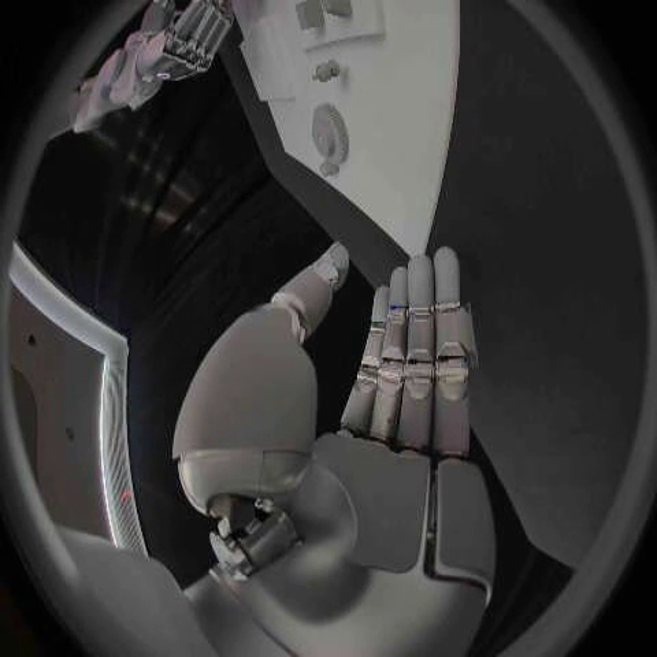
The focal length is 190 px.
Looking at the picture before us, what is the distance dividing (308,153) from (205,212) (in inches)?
53.62

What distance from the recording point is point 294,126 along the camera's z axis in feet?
0.732

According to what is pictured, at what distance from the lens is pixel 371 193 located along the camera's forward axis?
17.9cm

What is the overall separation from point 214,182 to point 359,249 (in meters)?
1.382

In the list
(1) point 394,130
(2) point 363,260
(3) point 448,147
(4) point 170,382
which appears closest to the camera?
(3) point 448,147

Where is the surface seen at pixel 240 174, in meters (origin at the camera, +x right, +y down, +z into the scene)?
(-0.688, -0.940, 1.137)

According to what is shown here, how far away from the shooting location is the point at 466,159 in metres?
0.081

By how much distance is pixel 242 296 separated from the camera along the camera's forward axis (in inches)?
40.96

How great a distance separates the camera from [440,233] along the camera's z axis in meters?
0.137

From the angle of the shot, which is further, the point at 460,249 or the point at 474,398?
the point at 474,398

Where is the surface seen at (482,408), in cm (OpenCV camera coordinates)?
(19.7, 8.2, 19.0)

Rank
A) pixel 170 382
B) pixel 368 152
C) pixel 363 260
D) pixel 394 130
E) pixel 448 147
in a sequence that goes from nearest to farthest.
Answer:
pixel 448 147 < pixel 394 130 < pixel 368 152 < pixel 363 260 < pixel 170 382

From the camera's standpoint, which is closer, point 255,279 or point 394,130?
point 394,130

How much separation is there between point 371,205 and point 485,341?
0.167 meters

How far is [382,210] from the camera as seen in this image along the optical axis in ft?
0.594

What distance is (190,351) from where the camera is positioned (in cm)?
97.0

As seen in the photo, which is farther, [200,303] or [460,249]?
[200,303]

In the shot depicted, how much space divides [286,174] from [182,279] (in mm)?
1205

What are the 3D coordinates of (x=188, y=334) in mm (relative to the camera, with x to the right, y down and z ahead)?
(-915, 25, 999)

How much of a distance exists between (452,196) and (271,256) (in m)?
1.141

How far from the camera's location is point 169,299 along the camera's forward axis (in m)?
1.079

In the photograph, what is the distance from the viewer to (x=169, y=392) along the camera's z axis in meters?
0.905

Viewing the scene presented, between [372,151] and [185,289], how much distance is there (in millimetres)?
1436
